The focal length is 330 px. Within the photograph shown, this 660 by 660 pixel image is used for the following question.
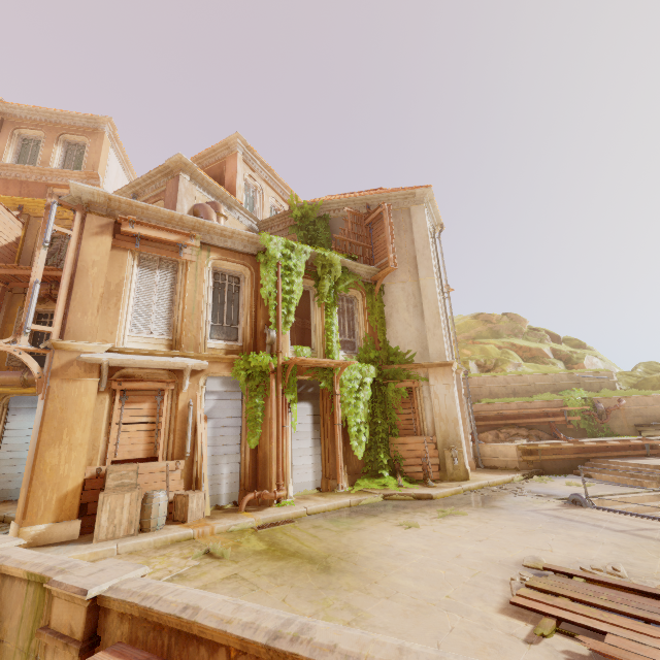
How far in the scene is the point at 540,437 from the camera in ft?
53.7

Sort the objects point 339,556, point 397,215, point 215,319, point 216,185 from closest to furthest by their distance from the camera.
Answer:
point 339,556
point 215,319
point 216,185
point 397,215

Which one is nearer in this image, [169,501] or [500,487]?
[169,501]

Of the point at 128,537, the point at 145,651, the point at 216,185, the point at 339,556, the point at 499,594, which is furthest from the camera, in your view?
the point at 216,185

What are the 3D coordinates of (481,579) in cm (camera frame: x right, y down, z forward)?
(233, 384, 509)

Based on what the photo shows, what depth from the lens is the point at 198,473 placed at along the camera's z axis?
30.6ft

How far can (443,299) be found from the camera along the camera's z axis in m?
17.2

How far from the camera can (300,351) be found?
12539mm

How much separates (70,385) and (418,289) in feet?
42.3

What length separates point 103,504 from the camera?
7.36 metres

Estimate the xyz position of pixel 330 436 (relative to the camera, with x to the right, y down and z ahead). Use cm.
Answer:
(2, 390, 1207)

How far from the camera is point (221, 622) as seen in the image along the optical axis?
2170mm

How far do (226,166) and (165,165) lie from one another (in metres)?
4.38

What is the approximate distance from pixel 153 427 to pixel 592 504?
477 inches

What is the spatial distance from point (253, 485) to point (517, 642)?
8.04 m

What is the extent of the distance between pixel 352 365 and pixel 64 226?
15225mm

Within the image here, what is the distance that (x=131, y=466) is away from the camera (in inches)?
315

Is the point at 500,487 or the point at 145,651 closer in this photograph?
the point at 145,651

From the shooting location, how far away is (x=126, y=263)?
9914 mm

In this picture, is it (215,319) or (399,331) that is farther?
(399,331)

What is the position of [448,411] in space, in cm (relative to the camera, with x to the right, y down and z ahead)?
(471, 327, 1316)

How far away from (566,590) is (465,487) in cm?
721

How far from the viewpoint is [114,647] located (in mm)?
2336
